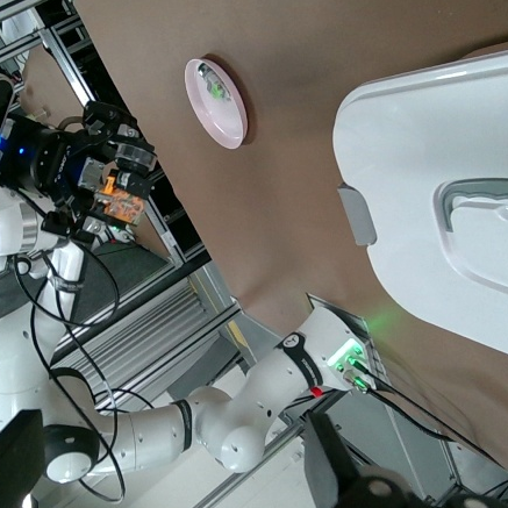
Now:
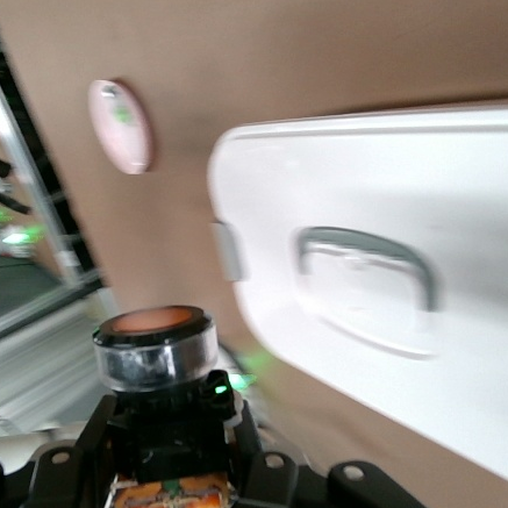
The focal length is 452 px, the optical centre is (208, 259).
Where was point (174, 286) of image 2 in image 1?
[284, 255]
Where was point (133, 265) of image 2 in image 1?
[238, 238]
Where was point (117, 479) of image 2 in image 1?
moved
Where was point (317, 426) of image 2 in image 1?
[455, 386]
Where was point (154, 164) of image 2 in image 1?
[252, 136]
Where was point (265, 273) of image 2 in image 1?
[401, 235]
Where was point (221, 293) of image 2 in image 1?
[334, 259]
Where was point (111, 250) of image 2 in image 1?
[214, 226]
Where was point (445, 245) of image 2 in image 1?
out of view
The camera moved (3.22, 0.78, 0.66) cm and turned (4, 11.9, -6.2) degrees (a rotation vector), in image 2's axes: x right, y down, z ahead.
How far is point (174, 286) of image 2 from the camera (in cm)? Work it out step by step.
Same point in image 1: (284, 255)
Lens distortion: small
Corrected for the turn = (284, 255) rotated by (-4, -11.9, 6.2) degrees = (188, 290)
Parallax in x = 188 − 174 = 14 px
Pixels from centre = 188 − 208 = -20 px
Depth = (focal length × move right − pixels from centre × move ahead) ÷ parallax = (452 × 3.22 − (-20) × 0.66) ÷ 14 = (1455.44 − (-13.2)) ÷ 14 = 1468.64 ÷ 14 = 104.9 cm
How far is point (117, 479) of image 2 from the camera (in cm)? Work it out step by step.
Same point in image 1: it moved, so can't triangulate
Depth by eye ≈ 12.6 cm
